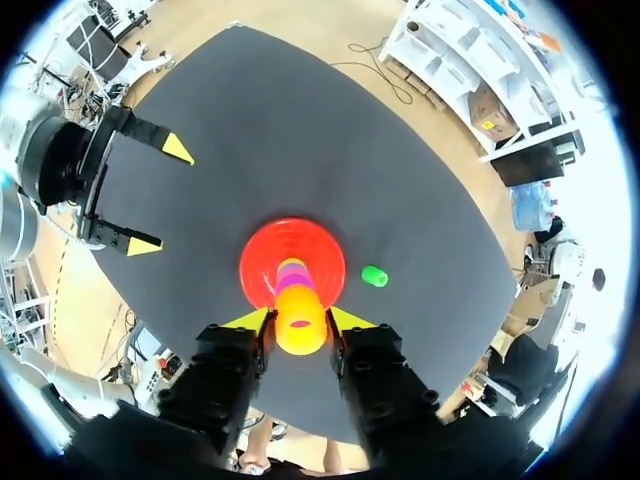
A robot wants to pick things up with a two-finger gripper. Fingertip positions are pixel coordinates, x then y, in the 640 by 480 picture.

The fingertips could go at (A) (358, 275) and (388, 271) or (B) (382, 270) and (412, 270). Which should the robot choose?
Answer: A

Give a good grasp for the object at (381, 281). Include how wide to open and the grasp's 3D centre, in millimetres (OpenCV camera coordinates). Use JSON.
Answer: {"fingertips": [[366, 287], [379, 262]], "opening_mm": 47, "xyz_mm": [108, 69, 333]}

